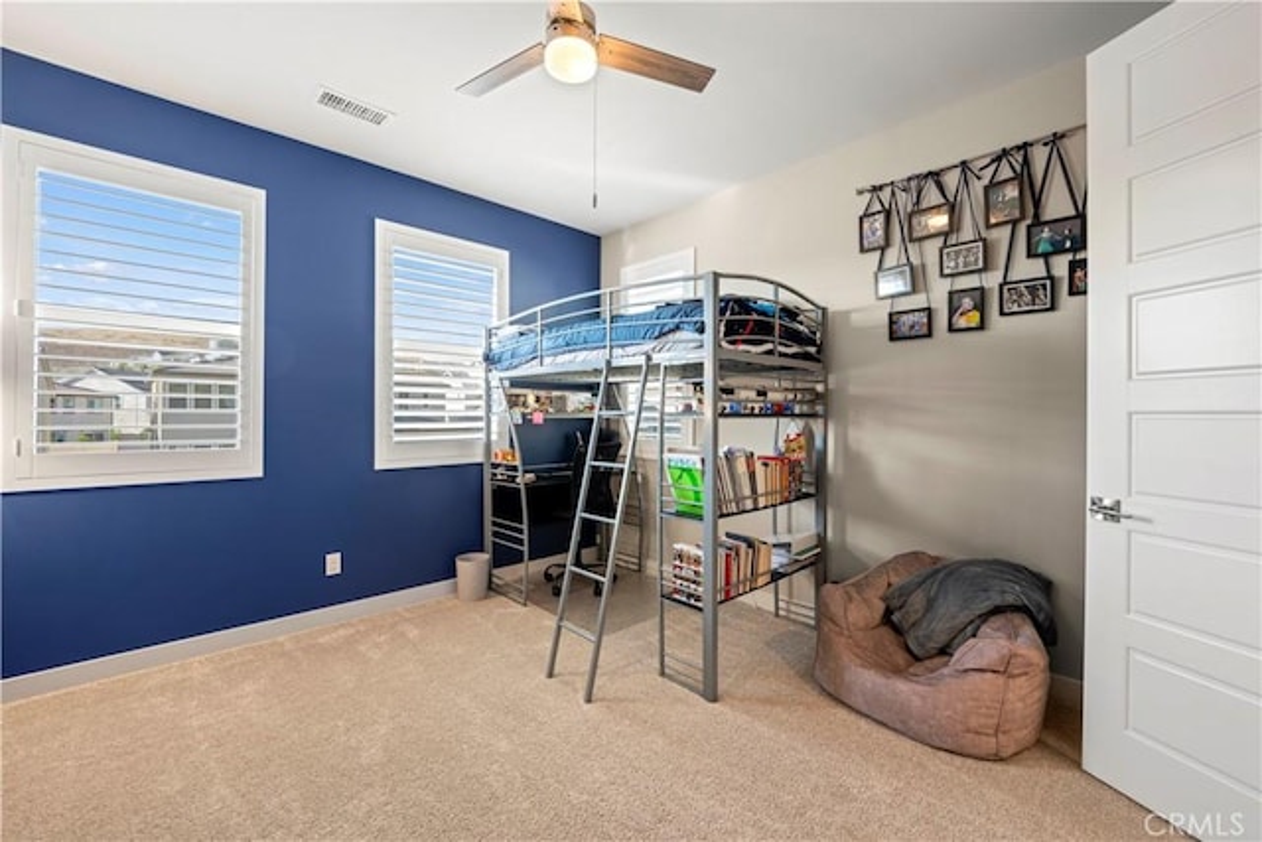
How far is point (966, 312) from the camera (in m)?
2.699
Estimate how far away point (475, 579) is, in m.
3.721
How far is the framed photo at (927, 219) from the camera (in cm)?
283.0
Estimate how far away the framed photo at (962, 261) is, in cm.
270.7
